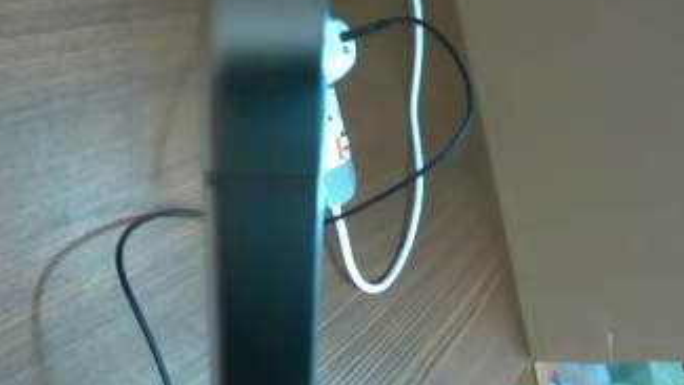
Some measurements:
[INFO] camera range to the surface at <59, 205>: 14.7 in
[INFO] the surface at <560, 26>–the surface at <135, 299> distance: 23.6 in
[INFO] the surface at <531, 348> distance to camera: 38.5 in
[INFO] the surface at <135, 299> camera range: 16.1 in
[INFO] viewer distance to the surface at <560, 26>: 31.8 in
